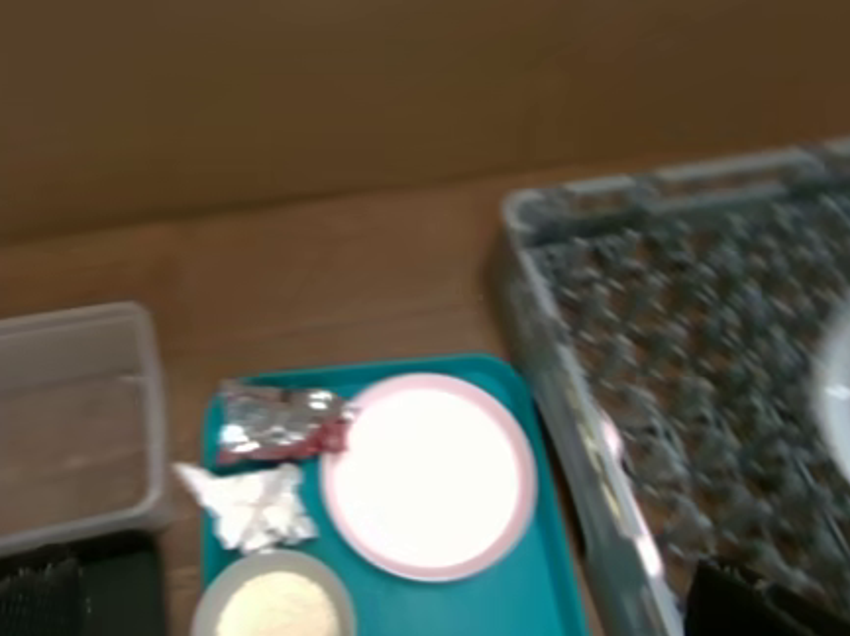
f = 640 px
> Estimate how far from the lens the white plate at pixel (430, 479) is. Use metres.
about 0.572 metres
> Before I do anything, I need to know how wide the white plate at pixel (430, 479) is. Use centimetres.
about 17.6 centimetres
